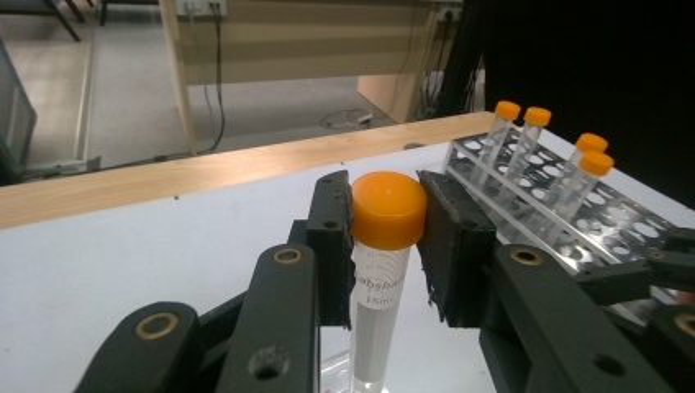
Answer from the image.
How far away does the orange cap at <389, 198> sit from the point where this was shot (cm)? 8.6
What gripper opening do I need for the orange cap at <389, 198> (cm)? 1.7
